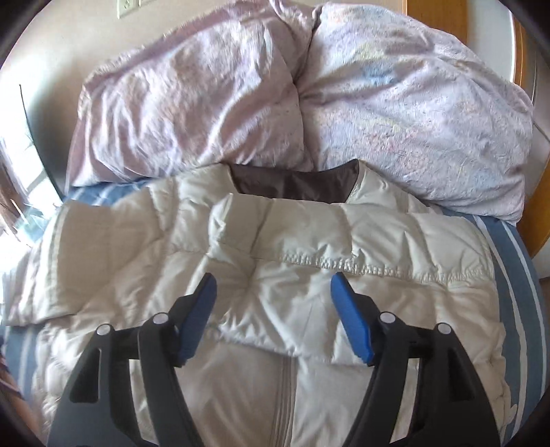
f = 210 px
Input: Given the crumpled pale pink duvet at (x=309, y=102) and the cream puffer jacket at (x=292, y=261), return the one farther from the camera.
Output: That would be the crumpled pale pink duvet.
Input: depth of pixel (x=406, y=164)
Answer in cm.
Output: Its depth is about 26.0 centimeters.
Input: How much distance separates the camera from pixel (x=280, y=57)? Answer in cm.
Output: It's 23.7 centimeters away.
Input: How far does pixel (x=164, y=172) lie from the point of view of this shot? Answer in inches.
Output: Its depth is about 12.9 inches.
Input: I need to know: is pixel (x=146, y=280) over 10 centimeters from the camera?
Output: yes
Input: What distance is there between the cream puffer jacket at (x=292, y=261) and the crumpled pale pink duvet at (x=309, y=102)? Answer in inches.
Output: Roughly 10.0 inches.
